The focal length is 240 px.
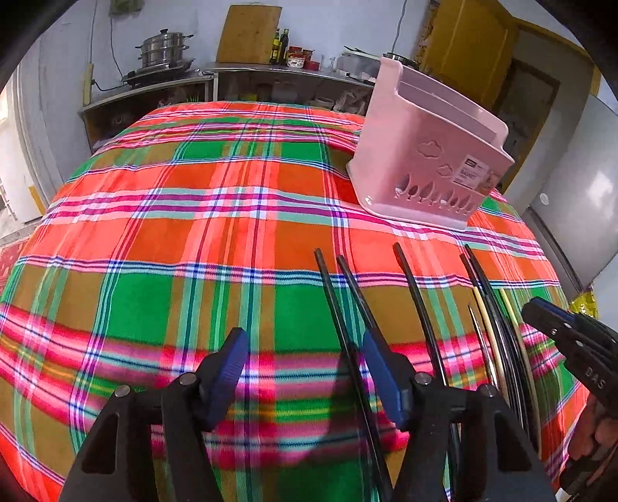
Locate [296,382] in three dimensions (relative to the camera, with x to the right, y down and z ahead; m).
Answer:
(-0.005, 0.059, 0.114)

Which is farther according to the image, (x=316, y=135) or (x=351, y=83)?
(x=351, y=83)

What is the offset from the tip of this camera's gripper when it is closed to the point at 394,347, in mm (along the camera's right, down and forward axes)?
(55, 13, 5)

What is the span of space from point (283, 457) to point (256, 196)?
184 mm

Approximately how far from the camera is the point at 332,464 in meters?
0.09

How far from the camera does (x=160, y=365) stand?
10.3 centimetres

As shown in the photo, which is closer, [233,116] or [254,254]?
[254,254]

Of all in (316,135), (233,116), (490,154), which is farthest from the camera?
(233,116)

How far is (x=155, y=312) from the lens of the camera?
0.390 feet

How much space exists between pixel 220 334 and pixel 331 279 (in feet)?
0.26

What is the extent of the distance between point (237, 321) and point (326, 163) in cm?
19.0

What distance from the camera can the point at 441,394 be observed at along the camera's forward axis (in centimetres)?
6.5

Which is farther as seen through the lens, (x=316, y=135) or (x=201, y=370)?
(x=316, y=135)

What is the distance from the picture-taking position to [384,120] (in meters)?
0.17

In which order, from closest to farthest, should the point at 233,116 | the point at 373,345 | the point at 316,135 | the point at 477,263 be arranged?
the point at 373,345
the point at 477,263
the point at 316,135
the point at 233,116

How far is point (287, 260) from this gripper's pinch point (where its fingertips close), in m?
0.05

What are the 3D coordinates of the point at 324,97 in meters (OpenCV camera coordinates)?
(0.116, -1.115, 1.231)

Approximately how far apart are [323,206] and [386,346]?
13.5 cm

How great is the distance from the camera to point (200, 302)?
12.9 cm

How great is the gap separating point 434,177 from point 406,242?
0.219ft

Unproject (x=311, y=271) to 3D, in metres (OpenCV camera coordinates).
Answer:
(0.003, 0.001, 0.158)

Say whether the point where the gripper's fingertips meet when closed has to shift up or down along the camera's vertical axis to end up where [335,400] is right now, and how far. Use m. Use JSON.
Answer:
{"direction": "down", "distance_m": 0.034}

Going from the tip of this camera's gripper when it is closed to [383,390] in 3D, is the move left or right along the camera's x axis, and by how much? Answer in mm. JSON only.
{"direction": "right", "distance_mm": 32}

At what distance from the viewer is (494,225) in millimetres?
261

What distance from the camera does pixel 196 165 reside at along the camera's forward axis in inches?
8.05

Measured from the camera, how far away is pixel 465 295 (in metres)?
0.17
